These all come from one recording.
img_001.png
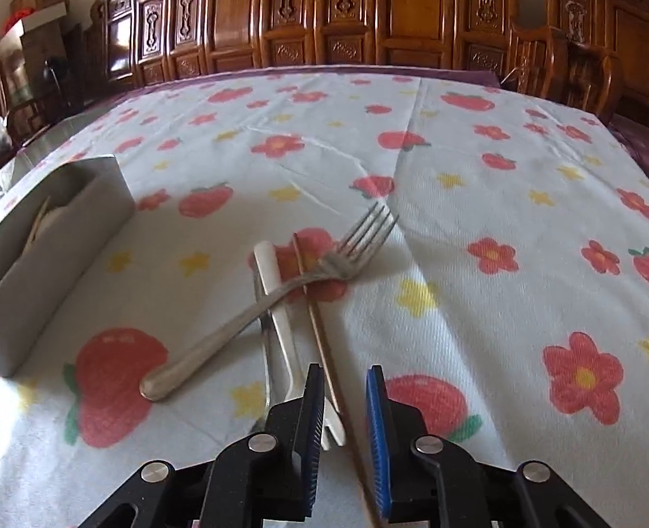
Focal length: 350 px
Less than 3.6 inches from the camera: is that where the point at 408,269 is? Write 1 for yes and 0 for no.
0

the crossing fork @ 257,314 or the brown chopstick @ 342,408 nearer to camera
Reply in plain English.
The brown chopstick.

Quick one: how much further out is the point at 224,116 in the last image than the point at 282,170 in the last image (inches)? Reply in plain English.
Around 5.7 inches deeper.

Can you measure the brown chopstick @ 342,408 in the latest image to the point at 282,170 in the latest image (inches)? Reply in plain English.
I'd say 8.8 inches.

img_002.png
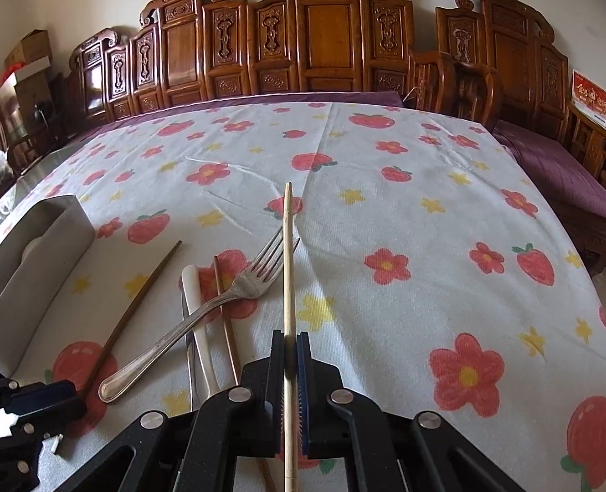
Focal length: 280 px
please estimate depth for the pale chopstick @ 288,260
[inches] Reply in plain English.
6.5 inches.

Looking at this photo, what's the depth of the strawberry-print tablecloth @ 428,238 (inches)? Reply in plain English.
I'd say 8.9 inches.

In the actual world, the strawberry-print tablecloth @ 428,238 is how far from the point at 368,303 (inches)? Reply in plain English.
Just about 3.6 inches.

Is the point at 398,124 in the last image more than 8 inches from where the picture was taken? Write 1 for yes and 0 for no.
1

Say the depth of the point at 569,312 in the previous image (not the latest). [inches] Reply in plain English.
6.8 inches.

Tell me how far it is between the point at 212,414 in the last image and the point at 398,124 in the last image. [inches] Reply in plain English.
approx 19.3 inches

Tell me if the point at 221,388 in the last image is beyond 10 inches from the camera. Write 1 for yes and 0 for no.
0

